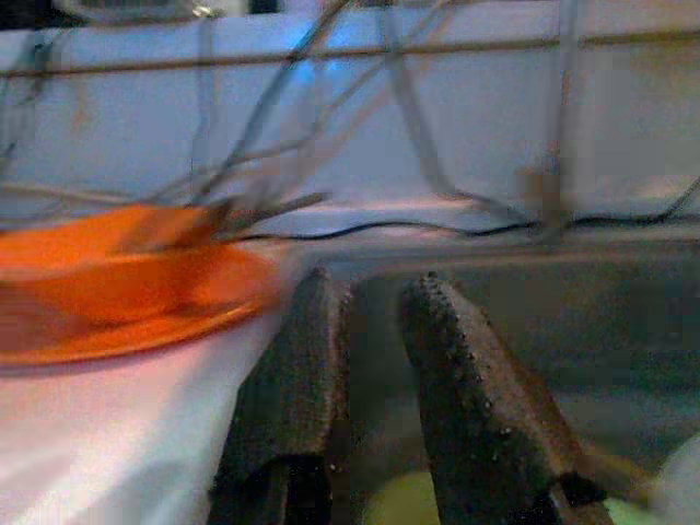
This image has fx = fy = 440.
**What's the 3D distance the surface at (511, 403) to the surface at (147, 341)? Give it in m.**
0.254 meters.

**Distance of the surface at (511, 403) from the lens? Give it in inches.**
2.4 inches.

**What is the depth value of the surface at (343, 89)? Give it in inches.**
17.7 inches.

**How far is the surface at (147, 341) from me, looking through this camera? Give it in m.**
0.266 meters.

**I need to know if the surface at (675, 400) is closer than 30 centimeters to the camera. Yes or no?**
No.

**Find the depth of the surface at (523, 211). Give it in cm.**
48.1 centimeters.

